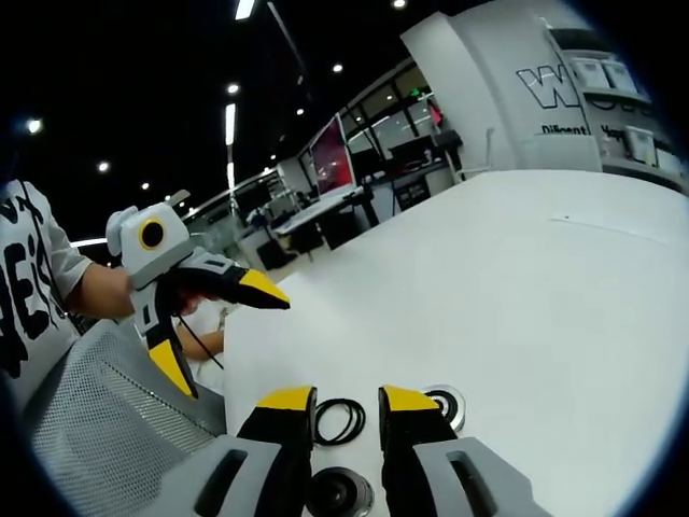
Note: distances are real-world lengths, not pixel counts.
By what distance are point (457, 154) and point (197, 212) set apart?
4.898 meters

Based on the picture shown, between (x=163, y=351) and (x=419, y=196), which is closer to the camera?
(x=163, y=351)

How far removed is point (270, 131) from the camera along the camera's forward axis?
3285 mm

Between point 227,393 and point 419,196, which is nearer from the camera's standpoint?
point 227,393

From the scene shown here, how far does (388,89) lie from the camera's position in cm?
272.0

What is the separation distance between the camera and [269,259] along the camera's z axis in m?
3.528

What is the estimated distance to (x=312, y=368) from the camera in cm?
22.9

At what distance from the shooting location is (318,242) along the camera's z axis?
10.830 feet

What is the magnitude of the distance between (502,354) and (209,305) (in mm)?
931

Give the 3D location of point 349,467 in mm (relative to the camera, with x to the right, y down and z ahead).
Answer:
(2, 136, 117)

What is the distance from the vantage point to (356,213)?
88.71 inches

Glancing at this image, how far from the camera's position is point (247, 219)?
3249 millimetres

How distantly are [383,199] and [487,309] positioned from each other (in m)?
1.837

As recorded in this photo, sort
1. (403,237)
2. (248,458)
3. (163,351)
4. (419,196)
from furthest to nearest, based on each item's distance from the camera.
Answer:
(419,196)
(403,237)
(163,351)
(248,458)

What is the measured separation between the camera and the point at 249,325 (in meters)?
0.387

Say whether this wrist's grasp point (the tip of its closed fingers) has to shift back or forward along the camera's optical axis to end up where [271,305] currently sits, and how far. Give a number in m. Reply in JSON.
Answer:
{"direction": "forward", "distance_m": 0.048}

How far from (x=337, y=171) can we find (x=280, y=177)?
13.946 ft

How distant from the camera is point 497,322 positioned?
17.9 centimetres

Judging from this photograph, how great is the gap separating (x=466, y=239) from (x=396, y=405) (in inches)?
13.84

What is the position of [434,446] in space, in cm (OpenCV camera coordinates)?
(2.6, 5.1, 5.0)

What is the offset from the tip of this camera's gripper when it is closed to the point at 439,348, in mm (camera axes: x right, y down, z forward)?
(81, 6, 63)

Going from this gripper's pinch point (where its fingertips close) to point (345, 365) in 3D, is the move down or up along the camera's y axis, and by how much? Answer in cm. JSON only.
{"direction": "down", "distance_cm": 3.0}

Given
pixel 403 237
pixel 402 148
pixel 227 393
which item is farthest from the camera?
pixel 402 148

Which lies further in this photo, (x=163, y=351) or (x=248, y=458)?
(x=163, y=351)

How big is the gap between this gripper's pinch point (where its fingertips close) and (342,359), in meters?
0.106

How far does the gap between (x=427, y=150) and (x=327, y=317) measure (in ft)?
8.169

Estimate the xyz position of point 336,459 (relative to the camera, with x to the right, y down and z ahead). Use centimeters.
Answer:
(-0.8, 13.5, 12.7)
